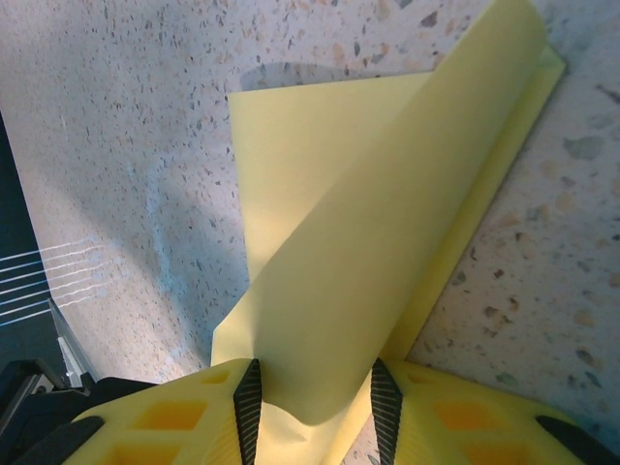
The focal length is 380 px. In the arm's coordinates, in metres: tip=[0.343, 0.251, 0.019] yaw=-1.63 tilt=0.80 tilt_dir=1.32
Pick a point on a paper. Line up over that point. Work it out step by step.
Paper: pixel (369, 223)
Spot straight below the gripper: (317, 377)
Offset right in the image: about 0.013 m
Offset up in the image: about 0.041 m
Image right, in the arm's axes = (cos(yaw), sin(yaw)) = (cos(-1.63), sin(-1.63)) = (-0.059, -0.998)
Image up, in the arm's axes = (-sin(yaw), cos(yaw)) = (0.998, -0.059)
Move = offset right * image right + offset up * image up = 0.013 * (-0.059, -0.998) + 0.041 * (0.998, -0.059) = (0.040, -0.015) m
New position = tip + move = (0.343, 0.251) + (0.040, -0.015) = (0.383, 0.236) m
Distance to move = sqrt(0.040^2 + (-0.015)^2) = 0.043 m
Already lined up (within 0.02 m)? 0.043 >= 0.02, so no
